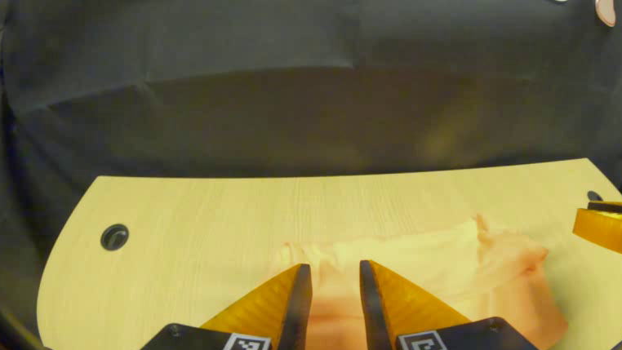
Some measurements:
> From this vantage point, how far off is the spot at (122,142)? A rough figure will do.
It's about 40 cm away.
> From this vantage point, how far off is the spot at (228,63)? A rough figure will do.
It's about 32 cm away.
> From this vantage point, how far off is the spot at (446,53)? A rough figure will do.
It's about 31 cm away.
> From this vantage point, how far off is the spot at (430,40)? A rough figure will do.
It's about 30 cm away.
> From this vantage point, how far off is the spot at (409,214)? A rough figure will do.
It's about 36 cm away.
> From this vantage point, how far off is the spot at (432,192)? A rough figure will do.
It's about 39 cm away.
